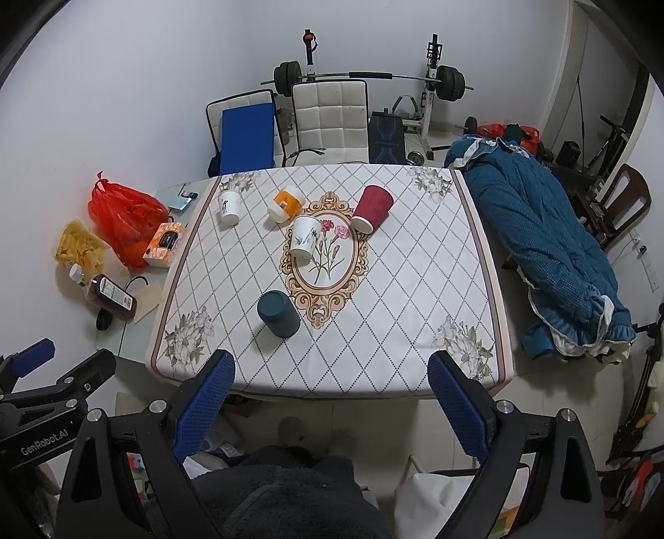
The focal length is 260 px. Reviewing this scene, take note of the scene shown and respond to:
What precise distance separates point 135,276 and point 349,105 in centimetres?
127.4

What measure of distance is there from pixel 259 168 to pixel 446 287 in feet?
3.524

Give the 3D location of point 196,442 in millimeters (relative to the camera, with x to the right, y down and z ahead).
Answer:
(-50, 61, 73)

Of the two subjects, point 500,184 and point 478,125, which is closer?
point 500,184

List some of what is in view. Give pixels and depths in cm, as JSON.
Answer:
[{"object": "red ribbed cup", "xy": [372, 207], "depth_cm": 61.0}, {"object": "patterned tablecloth", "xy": [415, 290], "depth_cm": 56.7}, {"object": "white flowered cup", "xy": [304, 237], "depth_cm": 59.0}, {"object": "dark teal cup", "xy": [278, 313], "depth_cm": 45.3}]

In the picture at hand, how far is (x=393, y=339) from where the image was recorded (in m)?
0.517

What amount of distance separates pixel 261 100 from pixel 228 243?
38.02 inches

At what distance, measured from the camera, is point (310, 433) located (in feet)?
3.428

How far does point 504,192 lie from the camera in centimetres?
120.9

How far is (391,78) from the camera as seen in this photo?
4.879ft

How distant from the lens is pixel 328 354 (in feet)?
1.686

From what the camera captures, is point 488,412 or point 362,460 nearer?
point 488,412

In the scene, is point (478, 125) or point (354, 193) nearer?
point (354, 193)

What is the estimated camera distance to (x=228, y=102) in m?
1.078

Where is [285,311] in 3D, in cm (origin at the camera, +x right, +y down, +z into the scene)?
(-8.2, 5.4, 46.3)

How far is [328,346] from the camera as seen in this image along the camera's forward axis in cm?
52.2

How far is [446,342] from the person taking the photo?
50.2 cm

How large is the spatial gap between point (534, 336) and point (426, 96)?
200.2cm
